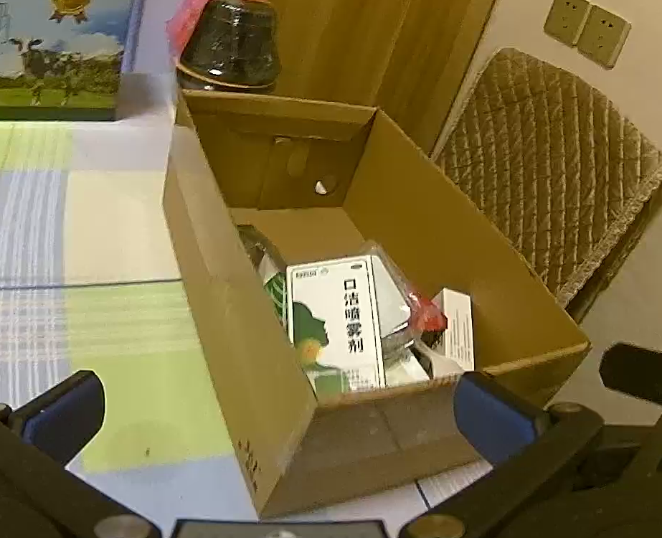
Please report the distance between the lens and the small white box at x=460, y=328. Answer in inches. 16.2 in
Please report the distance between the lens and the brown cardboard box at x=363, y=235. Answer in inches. 22.9 in
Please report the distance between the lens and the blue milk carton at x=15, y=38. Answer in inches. 19.0 in
